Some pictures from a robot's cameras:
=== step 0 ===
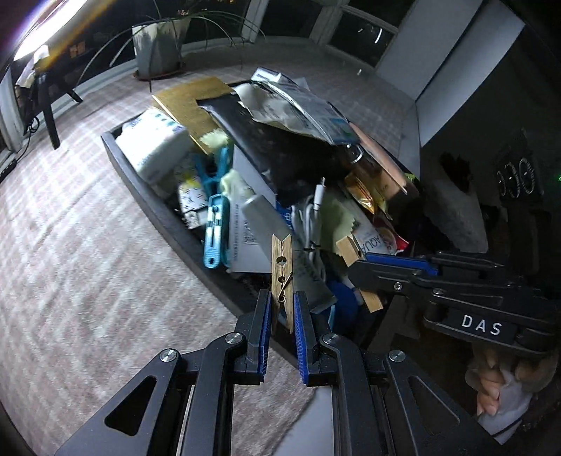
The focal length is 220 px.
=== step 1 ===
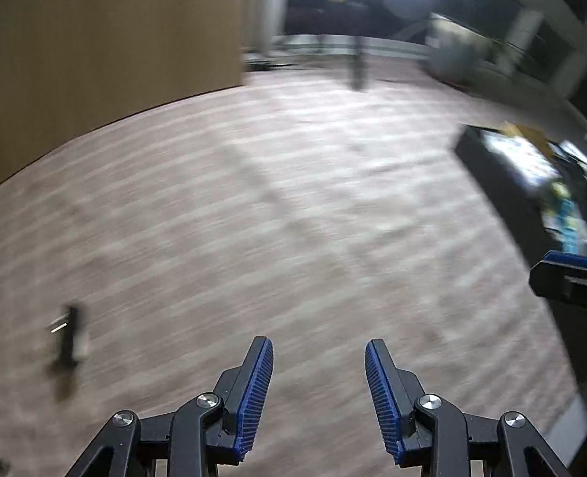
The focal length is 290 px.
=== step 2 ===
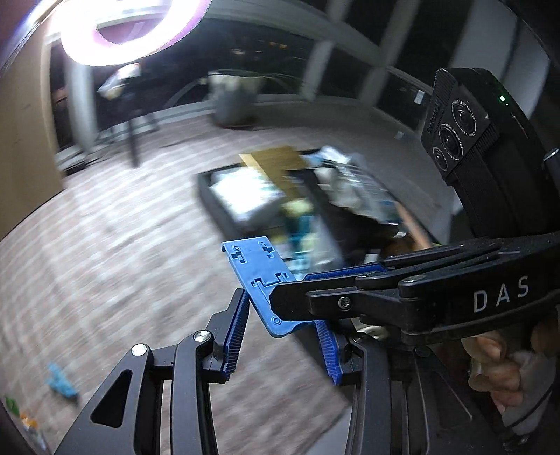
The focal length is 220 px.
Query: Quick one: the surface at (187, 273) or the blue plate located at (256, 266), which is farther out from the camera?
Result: The surface at (187, 273).
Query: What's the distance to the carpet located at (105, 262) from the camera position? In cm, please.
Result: Approx. 21.0 centimeters.
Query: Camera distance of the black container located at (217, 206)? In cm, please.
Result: Approx. 25.7 centimeters.
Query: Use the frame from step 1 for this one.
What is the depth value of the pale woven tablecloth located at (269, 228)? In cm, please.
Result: Approx. 24.9 centimeters.
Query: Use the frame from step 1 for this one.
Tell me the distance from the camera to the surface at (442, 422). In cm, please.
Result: Approx. 5.9 centimeters.
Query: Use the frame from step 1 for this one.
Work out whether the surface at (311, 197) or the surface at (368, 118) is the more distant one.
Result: The surface at (368, 118).
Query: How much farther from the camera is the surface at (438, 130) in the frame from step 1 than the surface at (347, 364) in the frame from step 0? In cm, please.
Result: 31.6 centimeters.
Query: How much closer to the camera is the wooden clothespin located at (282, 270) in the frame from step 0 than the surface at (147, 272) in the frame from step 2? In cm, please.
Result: 10.4 centimeters.
